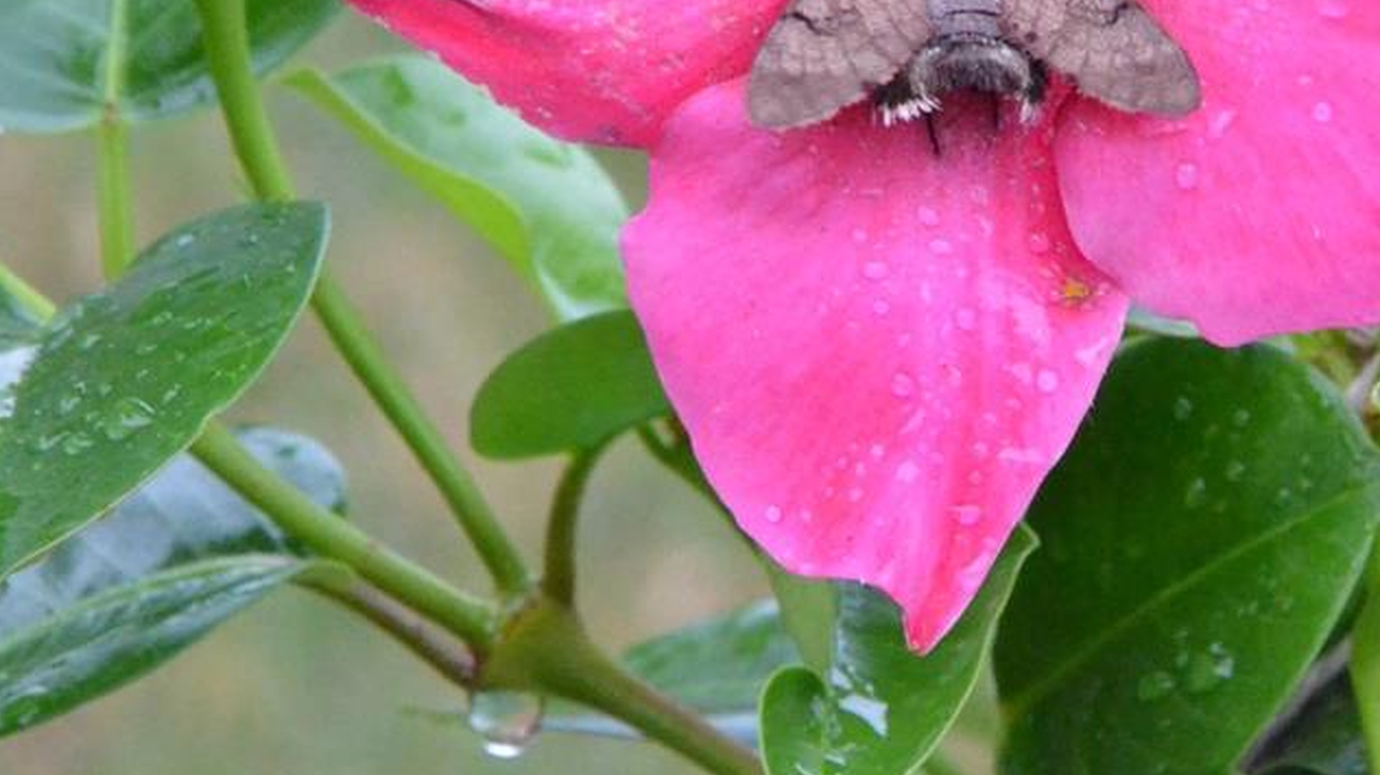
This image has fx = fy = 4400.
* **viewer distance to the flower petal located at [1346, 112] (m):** 0.388
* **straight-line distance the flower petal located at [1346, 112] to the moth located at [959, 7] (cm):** 3.7
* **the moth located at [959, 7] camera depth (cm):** 39.9
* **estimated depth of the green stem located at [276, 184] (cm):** 44.8
